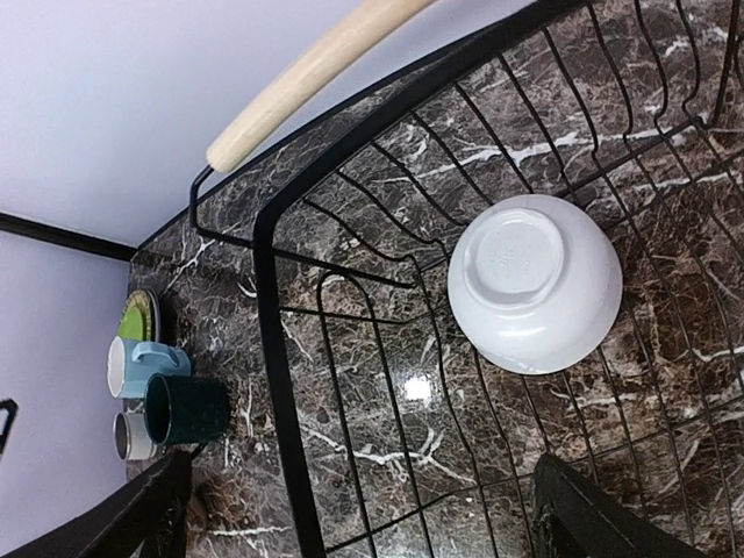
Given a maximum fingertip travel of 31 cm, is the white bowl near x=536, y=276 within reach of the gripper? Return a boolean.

true

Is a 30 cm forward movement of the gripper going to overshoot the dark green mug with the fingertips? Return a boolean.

true

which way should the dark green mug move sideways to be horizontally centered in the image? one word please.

right

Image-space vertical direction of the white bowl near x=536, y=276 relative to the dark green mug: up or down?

up

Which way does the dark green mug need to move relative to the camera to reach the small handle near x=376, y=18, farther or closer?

closer

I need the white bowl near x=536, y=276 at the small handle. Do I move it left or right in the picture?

left

